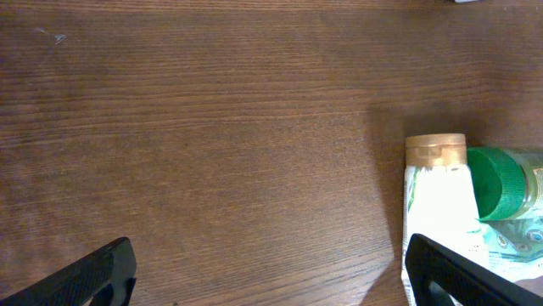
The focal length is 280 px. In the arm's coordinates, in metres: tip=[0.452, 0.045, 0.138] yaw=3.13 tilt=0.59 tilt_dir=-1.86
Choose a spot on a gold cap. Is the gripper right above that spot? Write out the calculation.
Gold cap: pixel (436, 149)
Where the gripper would land: (239, 209)
Offset right in the picture ≈ 0.164 m
Offset up in the picture ≈ 0.055 m
Picture right, in the arm's axes = (cos(yaw), sin(yaw)) = (cos(3.13), sin(3.13)) = (-1.000, 0.012)
Picture up, in the arm's axes = (-sin(yaw), cos(yaw)) = (-0.012, -1.000)
Move = offset right × picture right + offset up × picture up = 0.164 × (-1.000, 0.012) + 0.055 × (-0.012, -1.000) = (-0.165, -0.053) m
New position = tip + move = (0.452, 0.045) + (-0.165, -0.053) = (0.287, -0.008) m
Length of the move = √((-0.165)² + (-0.053)²) = 0.173 m
Lined up (within 0.02 m)? 0.173 ≥ 0.02, so no
